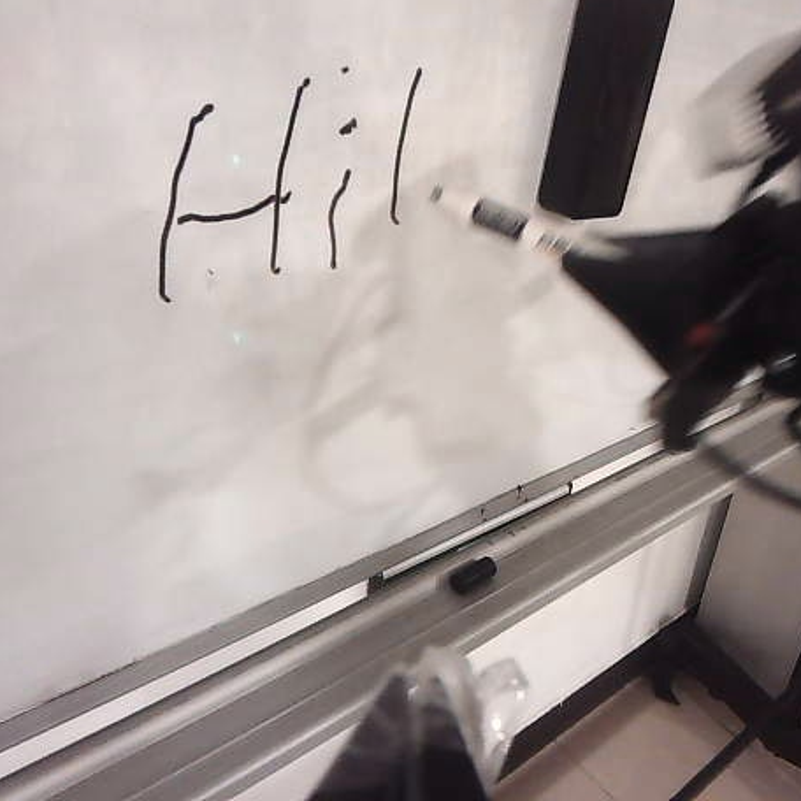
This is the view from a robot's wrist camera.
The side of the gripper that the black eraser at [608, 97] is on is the right.
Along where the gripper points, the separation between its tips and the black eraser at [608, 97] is 0.390 metres.
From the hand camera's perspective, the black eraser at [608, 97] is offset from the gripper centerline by 0.004 metres up.
